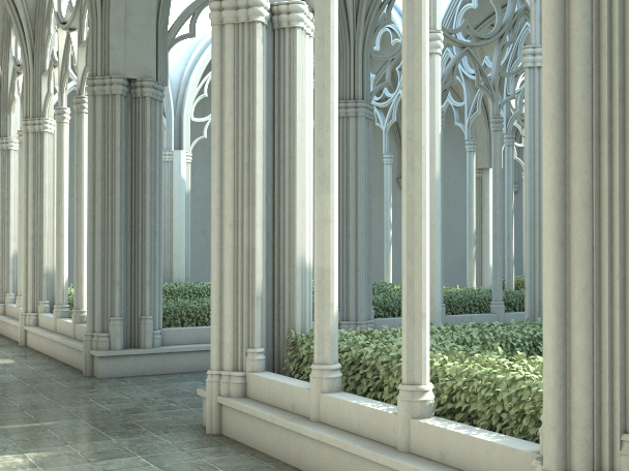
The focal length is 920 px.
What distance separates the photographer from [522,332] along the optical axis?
367 inches

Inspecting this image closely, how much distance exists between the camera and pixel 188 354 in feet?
42.6

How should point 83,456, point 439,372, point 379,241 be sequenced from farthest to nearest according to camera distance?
point 379,241 > point 83,456 > point 439,372

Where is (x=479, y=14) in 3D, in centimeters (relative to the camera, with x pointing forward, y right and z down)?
(2036, 370, -495)

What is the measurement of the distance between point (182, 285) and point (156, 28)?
29.5 ft

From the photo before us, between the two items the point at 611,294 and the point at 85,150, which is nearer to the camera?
the point at 611,294

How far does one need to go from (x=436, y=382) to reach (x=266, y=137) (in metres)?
3.18

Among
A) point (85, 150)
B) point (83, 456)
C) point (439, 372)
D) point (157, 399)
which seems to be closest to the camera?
point (439, 372)

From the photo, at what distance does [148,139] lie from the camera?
42.0 ft

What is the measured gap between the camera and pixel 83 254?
14.3 metres

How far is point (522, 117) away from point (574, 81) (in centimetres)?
2092

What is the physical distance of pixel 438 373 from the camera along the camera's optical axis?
6480mm

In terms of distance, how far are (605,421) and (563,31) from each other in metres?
1.97

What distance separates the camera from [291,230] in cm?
870

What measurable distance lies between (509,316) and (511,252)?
8.15ft

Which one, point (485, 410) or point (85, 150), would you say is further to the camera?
point (85, 150)

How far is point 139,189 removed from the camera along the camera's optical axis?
12817mm

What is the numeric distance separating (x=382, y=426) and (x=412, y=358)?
59 centimetres

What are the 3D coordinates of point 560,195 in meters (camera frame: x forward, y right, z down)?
(4.54, 1.24, -0.20)

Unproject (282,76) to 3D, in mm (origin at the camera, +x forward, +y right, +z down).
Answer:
(8764, -295, -1509)

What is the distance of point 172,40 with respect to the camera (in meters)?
13.4

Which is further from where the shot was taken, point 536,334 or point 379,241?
point 379,241

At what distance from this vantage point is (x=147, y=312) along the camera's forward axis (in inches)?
502
